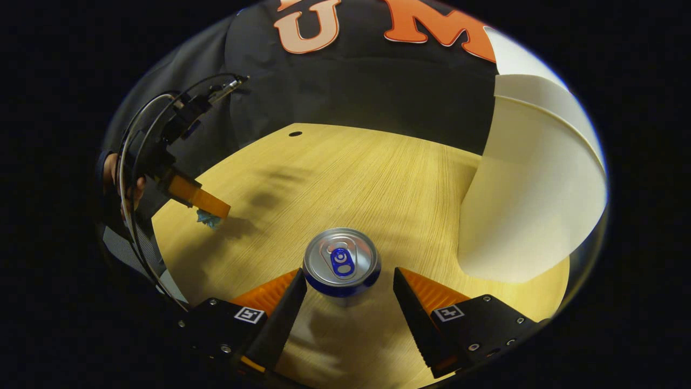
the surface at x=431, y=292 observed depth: 0.10 m
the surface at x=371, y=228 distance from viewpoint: 0.25 m
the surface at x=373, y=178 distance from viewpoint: 0.35 m
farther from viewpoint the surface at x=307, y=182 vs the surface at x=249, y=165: The surface at x=249, y=165
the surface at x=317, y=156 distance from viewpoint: 0.43 m
